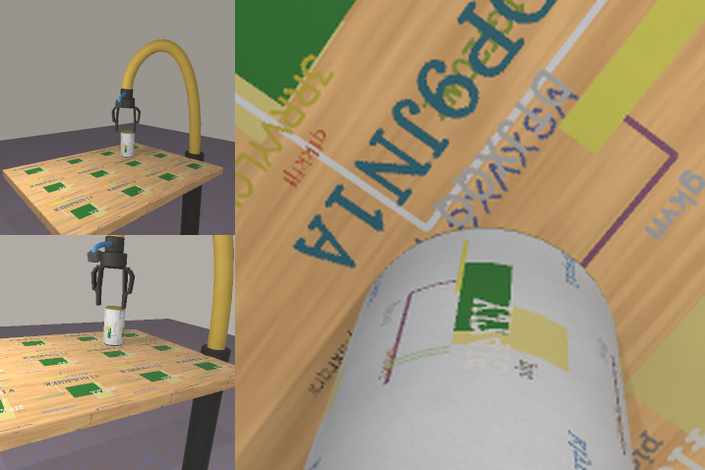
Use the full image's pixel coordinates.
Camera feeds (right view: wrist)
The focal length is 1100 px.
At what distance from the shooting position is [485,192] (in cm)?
26.8

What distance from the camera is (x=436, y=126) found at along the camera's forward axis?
262 millimetres

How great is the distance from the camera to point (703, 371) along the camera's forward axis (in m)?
0.282

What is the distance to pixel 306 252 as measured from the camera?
0.906 feet

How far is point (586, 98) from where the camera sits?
257mm

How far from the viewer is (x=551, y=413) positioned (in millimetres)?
192

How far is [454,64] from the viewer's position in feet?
0.842
